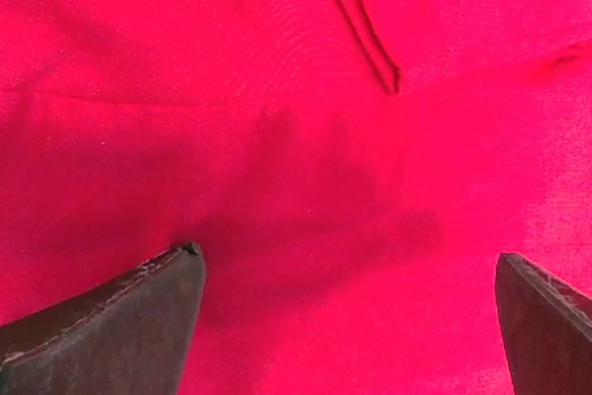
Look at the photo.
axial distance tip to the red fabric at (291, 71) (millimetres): 38
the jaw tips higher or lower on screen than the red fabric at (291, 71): lower
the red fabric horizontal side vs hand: left
